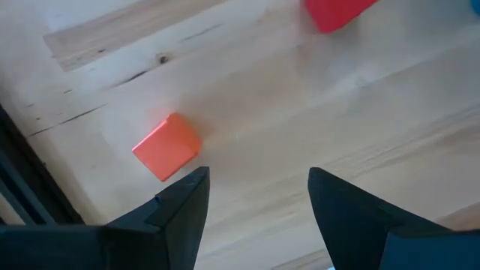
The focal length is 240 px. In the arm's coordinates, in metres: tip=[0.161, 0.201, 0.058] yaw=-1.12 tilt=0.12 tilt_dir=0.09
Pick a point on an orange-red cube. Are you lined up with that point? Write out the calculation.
Orange-red cube: at (166, 146)
Where the gripper would land: (251, 139)
Error right in the picture ≈ -0.054 m
Error up in the picture ≈ 0.004 m
Picture right, in the arm's axes = (cos(yaw), sin(yaw)) = (cos(-1.12), sin(-1.12)) = (0.436, -0.900)
Picture up, in the arm's axes = (-sin(yaw), cos(yaw)) = (0.900, 0.436)
Move = error right · picture right + error up · picture up = -0.054 · (0.436, -0.900) + 0.004 · (0.900, 0.436) = (-0.020, 0.050) m
Goal = tip + move = (0.161, 0.201) + (-0.020, 0.050) = (0.141, 0.251) m
Distance to move = √((-0.020)² + 0.050²) = 0.054 m
Lined up (within 0.02 m)? 0.054 ≥ 0.02, so no
